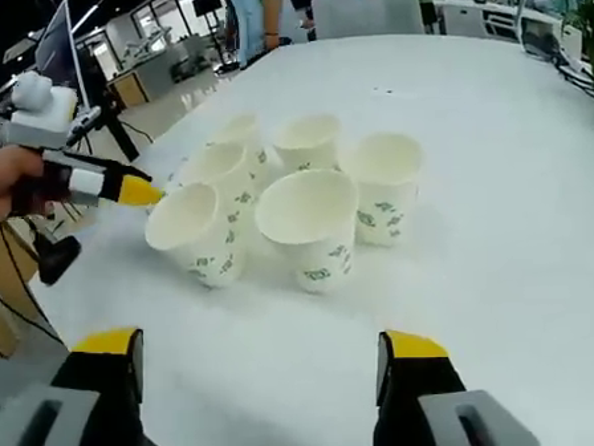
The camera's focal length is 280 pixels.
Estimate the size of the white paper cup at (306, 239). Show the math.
Actual span ≈ 9.5 cm
Endpoints: (306, 170), (306, 290)
Apparent span = 290 - 170 = 120 px
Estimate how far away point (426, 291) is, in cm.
18.6
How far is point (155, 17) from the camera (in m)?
4.231
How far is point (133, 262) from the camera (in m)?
0.326
